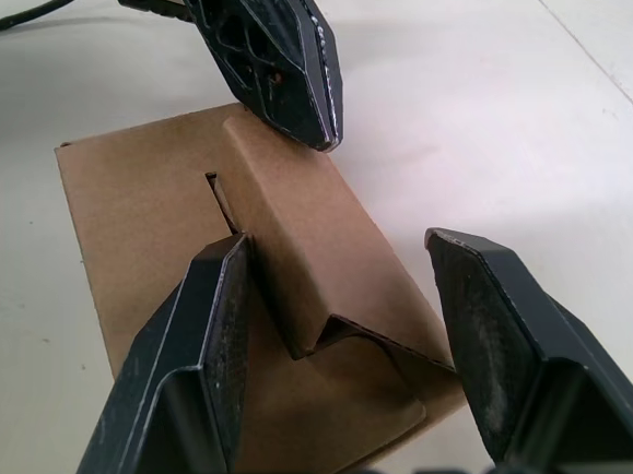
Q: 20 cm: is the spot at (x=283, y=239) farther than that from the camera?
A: no
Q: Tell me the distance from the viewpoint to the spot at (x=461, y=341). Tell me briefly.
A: Depth: 8.0 cm.
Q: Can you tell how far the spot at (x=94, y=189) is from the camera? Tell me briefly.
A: It's roughly 10.6 cm from the lens.
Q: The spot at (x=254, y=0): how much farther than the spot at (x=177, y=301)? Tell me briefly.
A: Depth difference is 3.2 cm.
